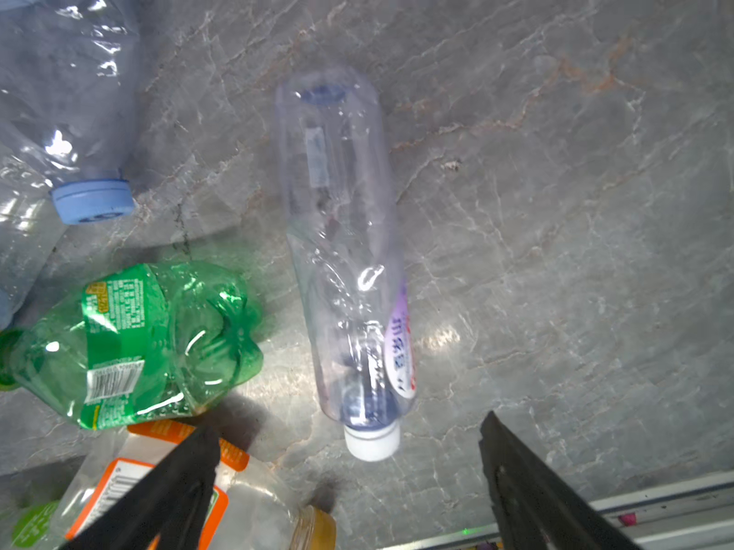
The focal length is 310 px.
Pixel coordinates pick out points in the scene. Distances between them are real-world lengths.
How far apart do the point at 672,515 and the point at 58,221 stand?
0.460 m

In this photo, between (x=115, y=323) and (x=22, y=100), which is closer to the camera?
(x=22, y=100)

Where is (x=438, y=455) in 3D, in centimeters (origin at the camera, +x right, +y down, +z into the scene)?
(4.9, 11.6, 22.0)

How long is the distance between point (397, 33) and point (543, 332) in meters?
0.186

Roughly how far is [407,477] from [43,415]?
26.5 centimetres

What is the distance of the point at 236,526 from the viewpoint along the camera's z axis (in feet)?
0.638

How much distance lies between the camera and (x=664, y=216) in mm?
187

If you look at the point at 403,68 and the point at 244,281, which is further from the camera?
the point at 244,281

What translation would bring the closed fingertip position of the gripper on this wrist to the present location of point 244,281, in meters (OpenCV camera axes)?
(-0.071, -0.044, 0.096)

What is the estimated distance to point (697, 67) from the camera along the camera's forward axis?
0.560ft

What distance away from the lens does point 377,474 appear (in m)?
0.224

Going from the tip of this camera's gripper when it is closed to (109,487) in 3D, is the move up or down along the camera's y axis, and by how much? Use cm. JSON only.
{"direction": "down", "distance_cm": 5.8}

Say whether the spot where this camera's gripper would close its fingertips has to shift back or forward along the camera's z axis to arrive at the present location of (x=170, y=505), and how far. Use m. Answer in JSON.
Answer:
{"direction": "back", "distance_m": 0.019}

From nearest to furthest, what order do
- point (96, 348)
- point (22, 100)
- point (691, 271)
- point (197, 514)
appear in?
point (197, 514), point (22, 100), point (96, 348), point (691, 271)

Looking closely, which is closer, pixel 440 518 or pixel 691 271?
pixel 691 271

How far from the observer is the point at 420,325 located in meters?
0.200

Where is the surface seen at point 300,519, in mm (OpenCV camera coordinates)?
(-45, 154, 211)

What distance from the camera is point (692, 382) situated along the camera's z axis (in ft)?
0.691

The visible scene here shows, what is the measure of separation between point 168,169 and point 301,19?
11.0 centimetres

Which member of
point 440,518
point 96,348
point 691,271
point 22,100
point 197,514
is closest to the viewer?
point 197,514

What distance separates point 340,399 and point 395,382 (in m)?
0.030

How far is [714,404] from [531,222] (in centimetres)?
16.8

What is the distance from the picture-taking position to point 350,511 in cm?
23.0

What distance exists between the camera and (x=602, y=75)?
0.171 meters

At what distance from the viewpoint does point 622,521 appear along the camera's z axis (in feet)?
0.792

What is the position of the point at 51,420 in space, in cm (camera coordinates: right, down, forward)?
(-22.8, 9.8, 21.3)

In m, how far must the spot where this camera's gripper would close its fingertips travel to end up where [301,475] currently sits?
0.160
